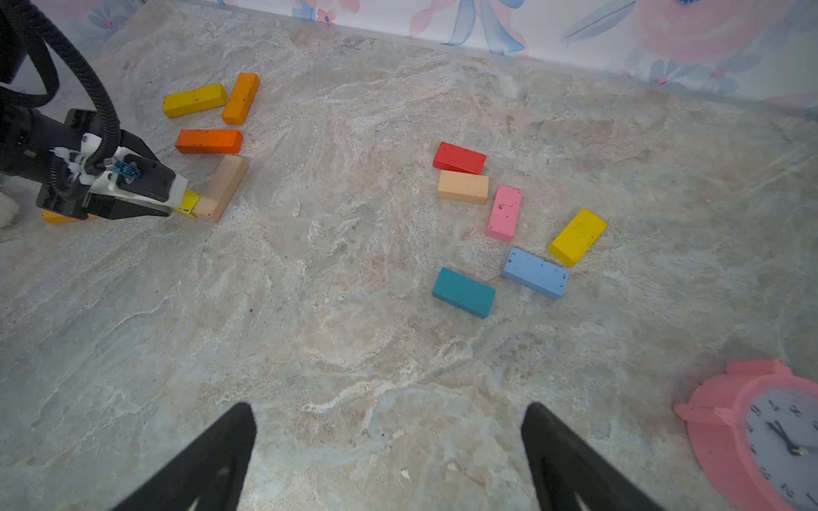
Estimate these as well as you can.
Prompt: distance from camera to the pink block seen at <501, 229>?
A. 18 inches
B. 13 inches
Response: B

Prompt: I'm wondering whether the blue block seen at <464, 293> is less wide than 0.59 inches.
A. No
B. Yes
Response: A

